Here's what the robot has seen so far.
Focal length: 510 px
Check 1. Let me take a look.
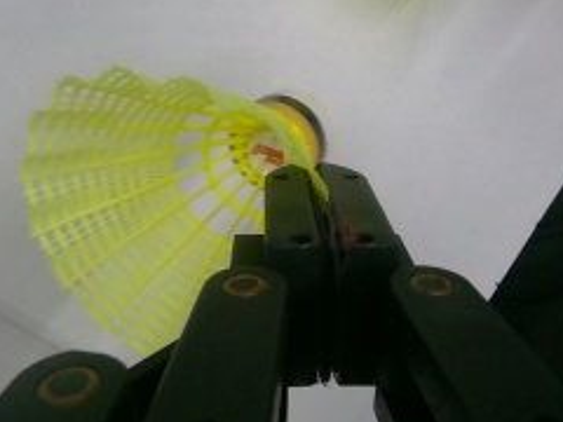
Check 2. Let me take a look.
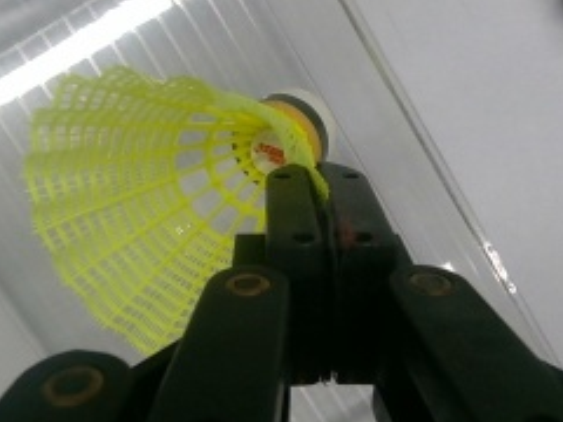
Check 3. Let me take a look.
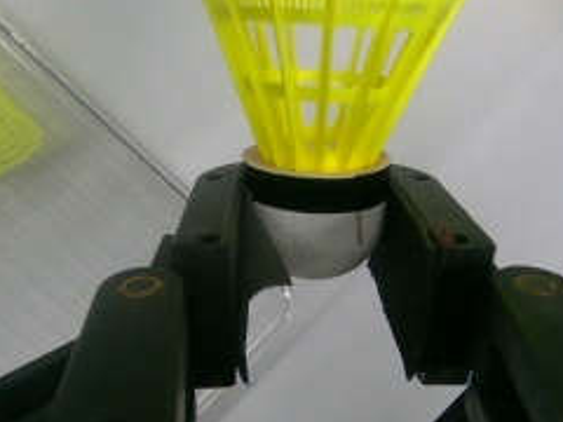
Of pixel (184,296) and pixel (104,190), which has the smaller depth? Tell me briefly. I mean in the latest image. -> Pixel (184,296) is nearer.
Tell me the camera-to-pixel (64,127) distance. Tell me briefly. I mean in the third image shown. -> I'd estimate 8.1 inches.
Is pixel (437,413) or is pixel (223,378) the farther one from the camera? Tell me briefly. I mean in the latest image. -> Probably pixel (437,413).
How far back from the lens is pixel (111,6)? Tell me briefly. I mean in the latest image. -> Estimated at 8.0 inches.
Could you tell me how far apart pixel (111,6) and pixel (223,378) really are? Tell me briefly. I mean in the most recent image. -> Somewhere around 6.8 inches.
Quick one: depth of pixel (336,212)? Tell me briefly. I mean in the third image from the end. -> Around 3.9 inches.
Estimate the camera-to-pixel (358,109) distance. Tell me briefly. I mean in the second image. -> I'd estimate 8.4 inches.
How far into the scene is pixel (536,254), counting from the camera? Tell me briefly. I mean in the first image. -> Its depth is about 12.0 inches.
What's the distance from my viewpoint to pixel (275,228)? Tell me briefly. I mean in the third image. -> 3.8 inches, roughly.
